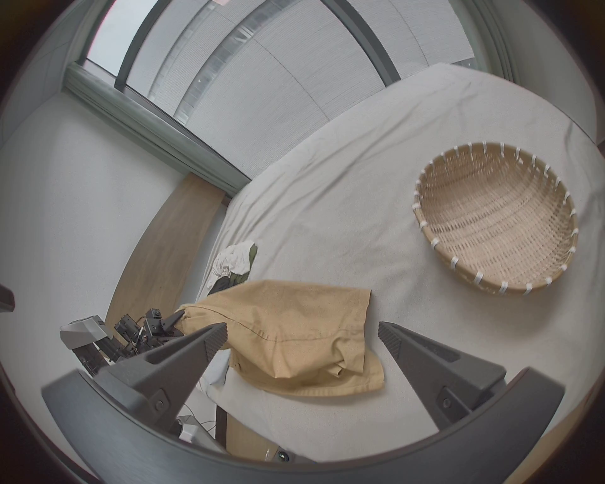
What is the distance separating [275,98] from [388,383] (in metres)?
1.428

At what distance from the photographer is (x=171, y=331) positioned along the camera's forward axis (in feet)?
1.007

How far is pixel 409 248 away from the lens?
0.269 m

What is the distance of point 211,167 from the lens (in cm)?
118.9

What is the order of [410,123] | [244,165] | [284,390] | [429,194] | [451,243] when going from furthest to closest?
[244,165], [410,123], [284,390], [429,194], [451,243]

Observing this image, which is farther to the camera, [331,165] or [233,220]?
[233,220]

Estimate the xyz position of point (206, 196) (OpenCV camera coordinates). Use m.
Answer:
(-0.834, -0.401, 1.276)

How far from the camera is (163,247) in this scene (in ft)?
2.899

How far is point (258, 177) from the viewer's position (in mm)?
1235

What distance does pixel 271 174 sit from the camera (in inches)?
41.35

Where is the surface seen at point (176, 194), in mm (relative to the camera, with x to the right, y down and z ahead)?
(-992, -379, 1073)

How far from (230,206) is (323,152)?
97.3cm

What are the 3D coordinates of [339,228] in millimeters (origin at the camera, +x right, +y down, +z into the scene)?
(95, -36, 414)

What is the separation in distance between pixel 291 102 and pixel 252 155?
1.744ft

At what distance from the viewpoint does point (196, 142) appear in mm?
1046

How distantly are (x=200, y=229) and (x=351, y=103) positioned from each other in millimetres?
1429

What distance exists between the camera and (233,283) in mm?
618

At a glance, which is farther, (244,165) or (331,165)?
(244,165)

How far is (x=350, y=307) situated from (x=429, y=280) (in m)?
0.142

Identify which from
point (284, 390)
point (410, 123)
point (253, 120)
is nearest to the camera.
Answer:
point (284, 390)

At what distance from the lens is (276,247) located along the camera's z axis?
1.870 feet

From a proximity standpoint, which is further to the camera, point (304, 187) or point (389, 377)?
point (304, 187)

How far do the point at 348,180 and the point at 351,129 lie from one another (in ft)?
1.199
